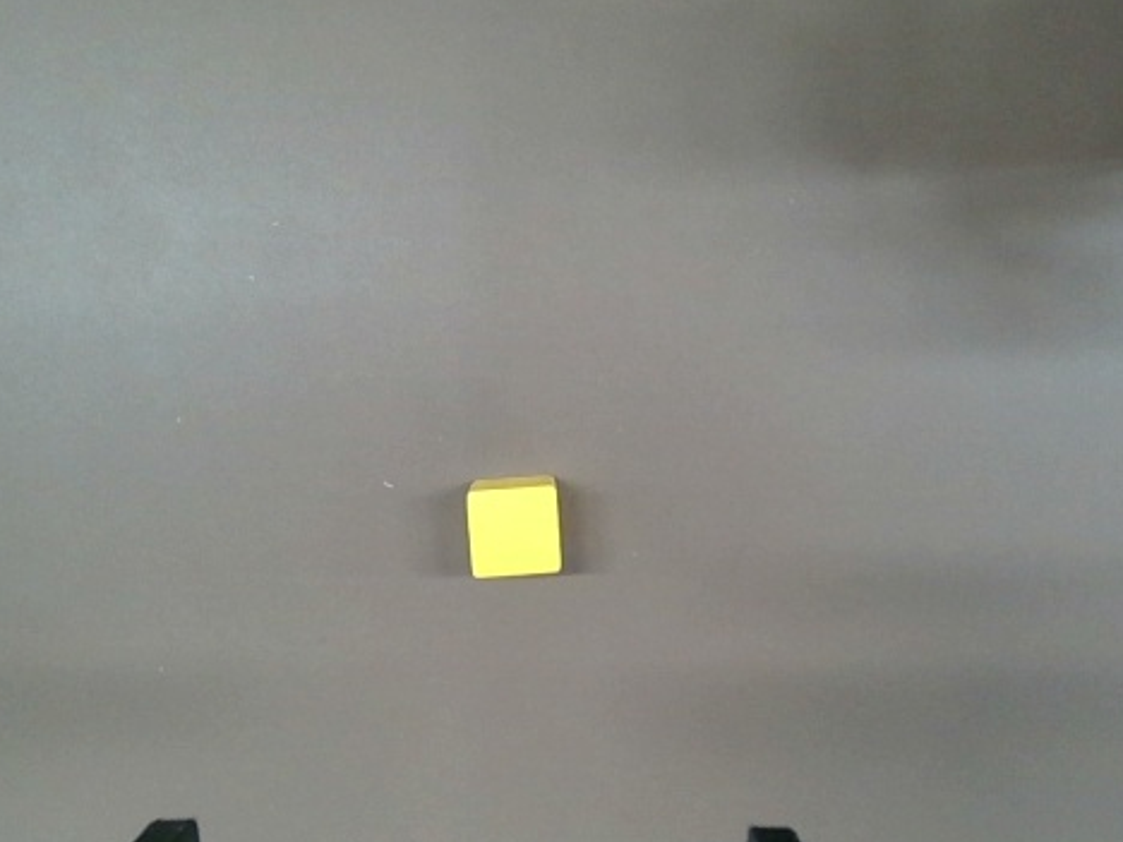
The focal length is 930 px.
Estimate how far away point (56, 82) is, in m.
0.525
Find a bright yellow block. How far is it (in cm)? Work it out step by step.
Location: (514, 509)
Edge pixels: (510, 478), (517, 573)
Size in the image = √((517 - 510)² + (573 - 478)²) = 95 px
Real size ≈ 5.3 cm
Distance = focal length × real size / size in the image = 930 × 5.3 / 95 = 51.9 cm
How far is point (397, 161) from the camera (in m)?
0.528
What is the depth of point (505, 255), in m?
0.536
